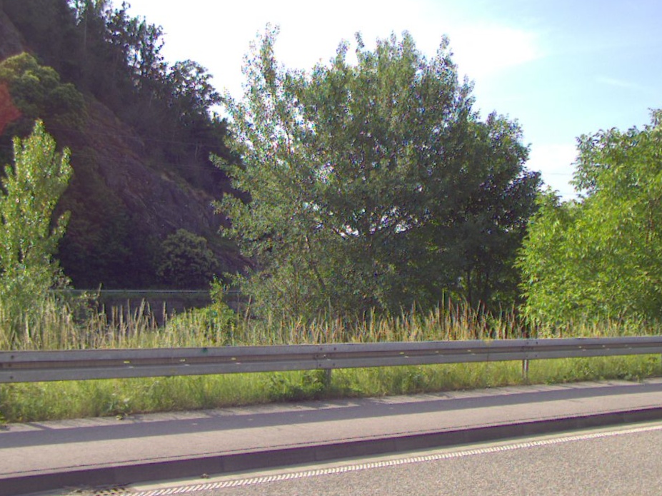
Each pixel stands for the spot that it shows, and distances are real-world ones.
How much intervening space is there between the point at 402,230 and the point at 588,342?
52.8 ft

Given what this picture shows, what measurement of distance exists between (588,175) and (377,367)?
38.1 ft

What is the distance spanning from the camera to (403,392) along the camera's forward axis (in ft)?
29.3

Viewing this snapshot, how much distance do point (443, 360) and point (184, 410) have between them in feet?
15.0

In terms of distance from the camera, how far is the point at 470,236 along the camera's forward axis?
33683 mm

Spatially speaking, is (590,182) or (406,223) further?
(406,223)

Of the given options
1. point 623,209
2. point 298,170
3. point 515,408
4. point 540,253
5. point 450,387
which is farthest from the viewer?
point 298,170

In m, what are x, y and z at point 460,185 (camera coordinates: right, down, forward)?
(5.49, -2.52, 31.56)

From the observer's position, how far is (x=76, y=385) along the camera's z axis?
7132 millimetres

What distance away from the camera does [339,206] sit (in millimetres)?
31533

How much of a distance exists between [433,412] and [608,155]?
398 inches

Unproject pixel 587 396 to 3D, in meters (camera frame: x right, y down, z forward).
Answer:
(3.27, 1.86, 9.50)

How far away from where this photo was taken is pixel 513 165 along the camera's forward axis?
37771 millimetres

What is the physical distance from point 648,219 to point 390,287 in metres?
11.9

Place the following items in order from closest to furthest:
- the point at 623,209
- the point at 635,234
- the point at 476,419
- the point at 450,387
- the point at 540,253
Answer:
the point at 476,419 → the point at 450,387 → the point at 623,209 → the point at 635,234 → the point at 540,253

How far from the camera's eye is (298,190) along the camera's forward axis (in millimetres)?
27234

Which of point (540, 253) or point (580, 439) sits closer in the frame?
point (580, 439)

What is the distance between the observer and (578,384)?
34.4ft

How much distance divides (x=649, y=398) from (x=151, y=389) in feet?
22.7

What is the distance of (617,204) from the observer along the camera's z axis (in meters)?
15.0

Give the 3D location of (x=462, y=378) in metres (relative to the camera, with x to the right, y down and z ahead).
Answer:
(1.80, 1.77, 10.04)

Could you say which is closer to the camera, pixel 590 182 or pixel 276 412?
pixel 276 412

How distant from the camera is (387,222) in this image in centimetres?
2806
